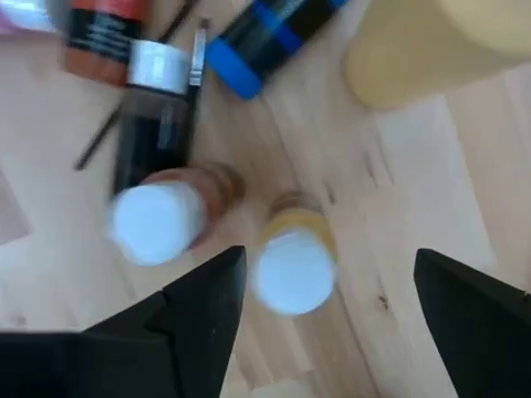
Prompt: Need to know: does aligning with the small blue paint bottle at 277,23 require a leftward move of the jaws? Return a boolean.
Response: true

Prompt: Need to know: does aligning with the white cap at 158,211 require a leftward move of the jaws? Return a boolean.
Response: true

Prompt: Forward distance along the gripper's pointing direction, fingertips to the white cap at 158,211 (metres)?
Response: 0.011 m

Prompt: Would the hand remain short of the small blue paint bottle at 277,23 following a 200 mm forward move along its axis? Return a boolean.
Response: false

